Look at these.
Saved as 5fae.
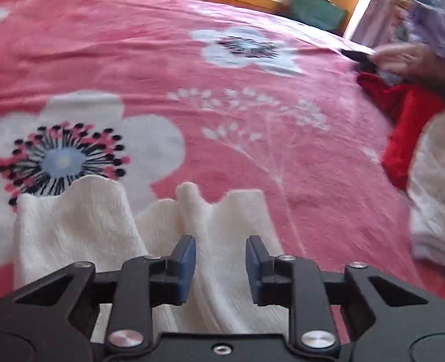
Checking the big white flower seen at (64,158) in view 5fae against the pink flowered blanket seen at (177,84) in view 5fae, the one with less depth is the big white flower.
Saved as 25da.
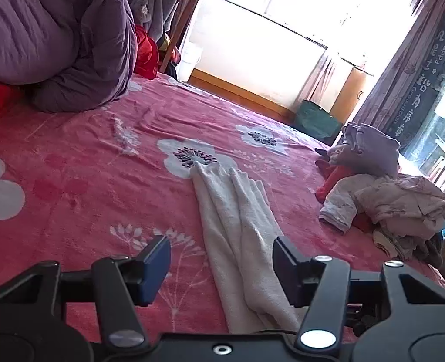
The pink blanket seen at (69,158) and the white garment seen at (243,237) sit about three hundred sixty-four millimetres from each other.
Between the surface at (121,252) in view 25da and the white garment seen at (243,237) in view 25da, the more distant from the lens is the white garment seen at (243,237) in view 25da.
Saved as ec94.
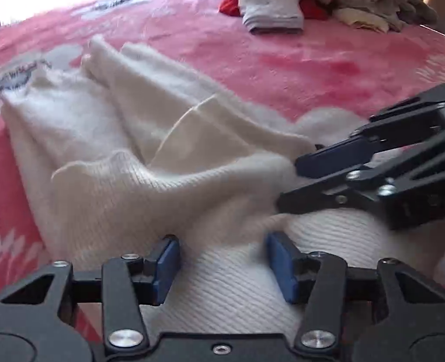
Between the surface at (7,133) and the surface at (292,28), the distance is four hundred millimetres.
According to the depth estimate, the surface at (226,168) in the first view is three hundred four millimetres from the camera.
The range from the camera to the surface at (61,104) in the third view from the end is three hundred twelve millimetres.
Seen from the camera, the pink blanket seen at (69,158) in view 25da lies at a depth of five hundred eighty-two millimetres.
